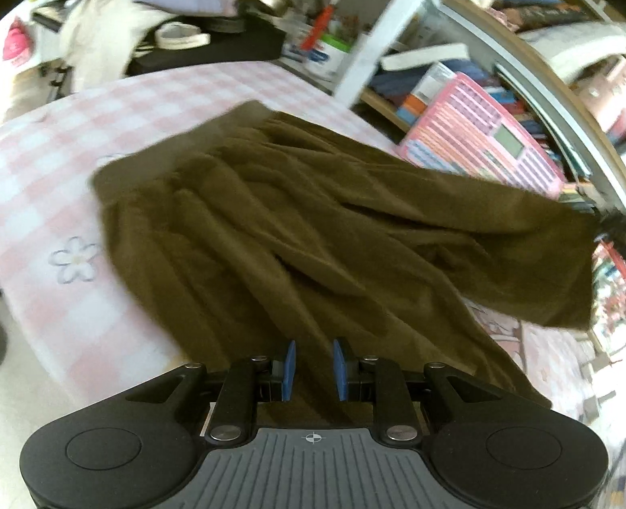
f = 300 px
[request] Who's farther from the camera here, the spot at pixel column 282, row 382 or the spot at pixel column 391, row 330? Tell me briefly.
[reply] The spot at pixel column 391, row 330, by depth.
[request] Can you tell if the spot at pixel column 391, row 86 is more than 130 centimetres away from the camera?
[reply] No
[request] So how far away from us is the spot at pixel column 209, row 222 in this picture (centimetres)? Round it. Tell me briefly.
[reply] 20 centimetres.
